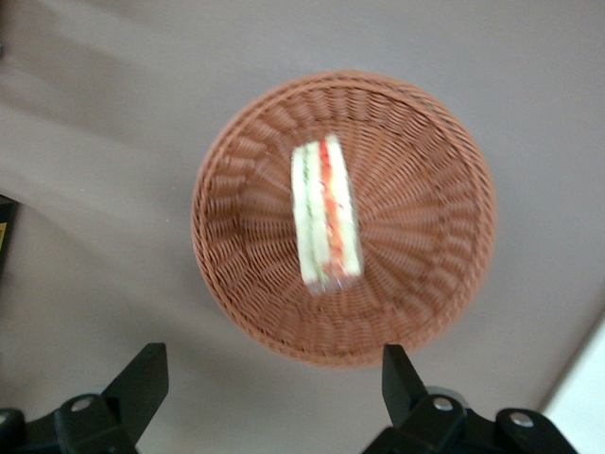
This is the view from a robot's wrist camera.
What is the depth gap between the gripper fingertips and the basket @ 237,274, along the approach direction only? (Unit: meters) 0.231 m
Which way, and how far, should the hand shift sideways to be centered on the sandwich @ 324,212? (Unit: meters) 0.029 m to the right
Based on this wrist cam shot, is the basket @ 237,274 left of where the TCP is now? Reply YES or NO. YES
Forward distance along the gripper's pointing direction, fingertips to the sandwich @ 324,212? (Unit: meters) 0.153 m
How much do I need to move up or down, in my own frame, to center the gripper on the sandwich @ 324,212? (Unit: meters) 0.044 m up
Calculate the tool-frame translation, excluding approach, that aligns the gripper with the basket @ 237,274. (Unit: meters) 0.059 m to the left / 0.033 m down
